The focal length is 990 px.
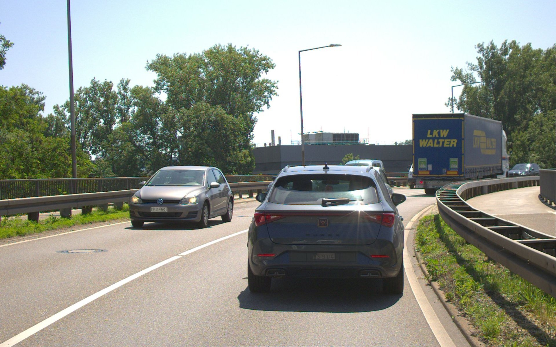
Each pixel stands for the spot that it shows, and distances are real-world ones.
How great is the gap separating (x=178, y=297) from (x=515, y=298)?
3756 millimetres

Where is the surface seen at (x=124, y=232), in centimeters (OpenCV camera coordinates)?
(-322, 131, 2110)

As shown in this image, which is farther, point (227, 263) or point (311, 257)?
point (227, 263)

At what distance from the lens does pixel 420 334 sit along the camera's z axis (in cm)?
863

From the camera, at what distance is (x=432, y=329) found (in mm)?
8767

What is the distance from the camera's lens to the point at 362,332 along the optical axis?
8768mm

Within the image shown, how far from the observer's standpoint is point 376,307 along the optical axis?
1031 cm

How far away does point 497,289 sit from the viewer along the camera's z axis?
32.5 ft

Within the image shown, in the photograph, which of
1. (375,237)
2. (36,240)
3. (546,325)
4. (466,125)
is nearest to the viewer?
(546,325)

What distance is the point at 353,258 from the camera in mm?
9724

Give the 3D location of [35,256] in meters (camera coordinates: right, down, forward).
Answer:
(-3.79, 1.36, 15.61)

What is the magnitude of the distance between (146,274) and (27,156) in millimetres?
20681

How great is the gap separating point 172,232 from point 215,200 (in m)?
2.27

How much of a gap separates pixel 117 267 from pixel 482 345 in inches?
292

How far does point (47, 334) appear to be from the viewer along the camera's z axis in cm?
852

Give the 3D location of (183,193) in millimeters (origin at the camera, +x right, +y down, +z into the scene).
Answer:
(-2138, 539, 22911)

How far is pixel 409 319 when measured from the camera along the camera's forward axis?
937 cm

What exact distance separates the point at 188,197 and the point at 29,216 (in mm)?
3621

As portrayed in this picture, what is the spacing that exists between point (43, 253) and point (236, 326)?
799 centimetres

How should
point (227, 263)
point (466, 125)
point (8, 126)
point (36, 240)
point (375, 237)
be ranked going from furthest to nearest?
point (466, 125)
point (8, 126)
point (36, 240)
point (227, 263)
point (375, 237)

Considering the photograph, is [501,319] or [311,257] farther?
[311,257]

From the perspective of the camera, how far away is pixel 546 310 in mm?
8253

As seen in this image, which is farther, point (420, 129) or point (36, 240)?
point (420, 129)
